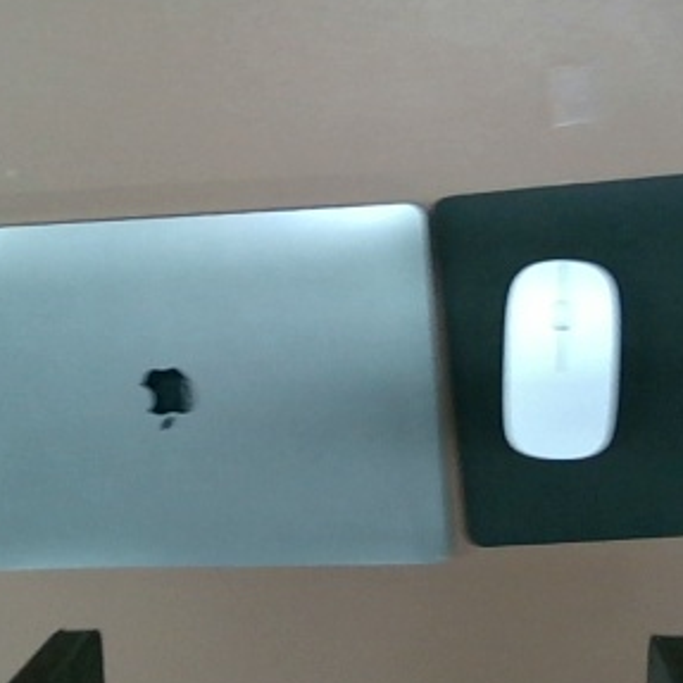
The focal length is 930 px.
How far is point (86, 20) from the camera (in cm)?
49.6
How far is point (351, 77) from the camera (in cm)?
49.1
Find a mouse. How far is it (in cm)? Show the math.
Position in the image: (562, 298)
Opposite edges: (561, 260), (561, 460)
Size in the image = 460 - 260 = 200 px
Physical size ~ 11.5 cm
Distance = focal length * physical size / size in the image = 930 * 11.5 / 200 = 53.5 cm
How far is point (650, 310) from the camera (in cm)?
50.5
